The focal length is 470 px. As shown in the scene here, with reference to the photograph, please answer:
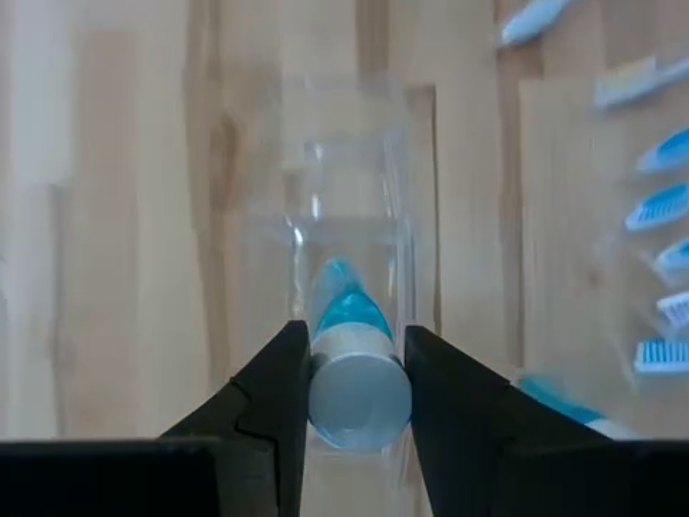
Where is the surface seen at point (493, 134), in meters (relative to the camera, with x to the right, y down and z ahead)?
(0.080, -0.068, 0.259)

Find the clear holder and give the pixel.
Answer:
(345, 216)

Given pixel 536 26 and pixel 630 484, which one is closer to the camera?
pixel 630 484

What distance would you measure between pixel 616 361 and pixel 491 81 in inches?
6.40

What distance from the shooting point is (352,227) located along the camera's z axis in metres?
0.264

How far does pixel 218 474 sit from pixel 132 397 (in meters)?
0.268

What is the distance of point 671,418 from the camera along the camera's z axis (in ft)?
0.804

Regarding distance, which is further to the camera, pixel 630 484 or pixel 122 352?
pixel 122 352

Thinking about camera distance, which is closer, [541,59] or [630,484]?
[630,484]

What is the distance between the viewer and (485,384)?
7.6 cm

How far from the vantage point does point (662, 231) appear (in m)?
0.248

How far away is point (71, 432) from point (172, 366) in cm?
7.8

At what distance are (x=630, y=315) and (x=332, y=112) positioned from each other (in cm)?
19.3

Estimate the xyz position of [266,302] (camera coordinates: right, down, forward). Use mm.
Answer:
(-46, 25, 266)

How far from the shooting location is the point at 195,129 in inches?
10.76

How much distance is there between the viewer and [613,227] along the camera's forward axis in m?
0.252

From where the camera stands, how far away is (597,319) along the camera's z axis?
9.86 inches

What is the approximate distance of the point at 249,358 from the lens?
267 mm
